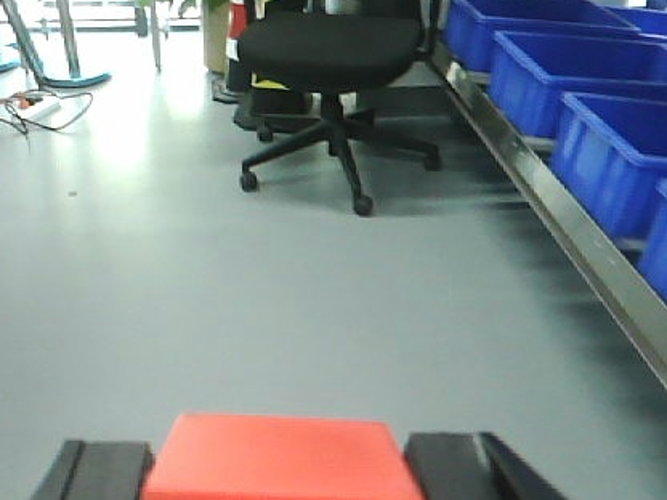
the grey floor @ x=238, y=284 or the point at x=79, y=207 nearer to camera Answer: the grey floor @ x=238, y=284
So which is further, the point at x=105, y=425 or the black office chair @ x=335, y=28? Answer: the black office chair @ x=335, y=28
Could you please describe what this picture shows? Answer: The picture shows a smooth grey floor with a wheeled black chair, a metal rack of blue bins on the right, and a red object between dark gripper parts at the bottom edge.
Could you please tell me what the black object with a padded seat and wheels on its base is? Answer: It is an office chair.
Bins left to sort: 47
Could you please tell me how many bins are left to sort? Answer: There are 47 bins left to sort.
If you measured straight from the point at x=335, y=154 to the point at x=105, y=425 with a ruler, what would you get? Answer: 4.4 ft
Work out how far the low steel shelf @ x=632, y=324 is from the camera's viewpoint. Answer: 4.5 ft
